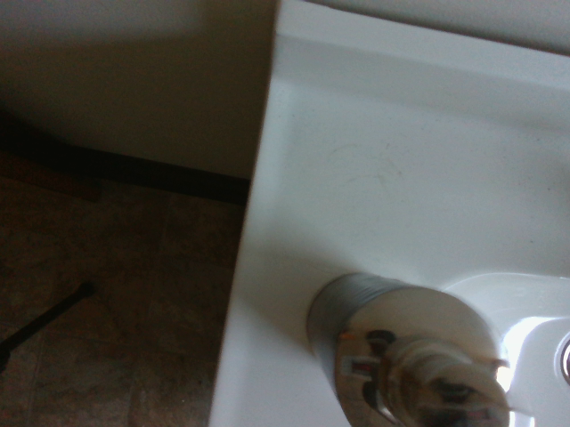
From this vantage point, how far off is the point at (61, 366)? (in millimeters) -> 1127 mm
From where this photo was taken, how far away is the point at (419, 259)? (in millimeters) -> 314 mm
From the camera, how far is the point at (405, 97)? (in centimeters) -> 31.1 cm
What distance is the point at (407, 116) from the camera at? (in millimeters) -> 317 mm
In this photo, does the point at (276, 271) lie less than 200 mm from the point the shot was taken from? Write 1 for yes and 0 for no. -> 0
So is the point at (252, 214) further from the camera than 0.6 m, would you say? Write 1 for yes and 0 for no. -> 0
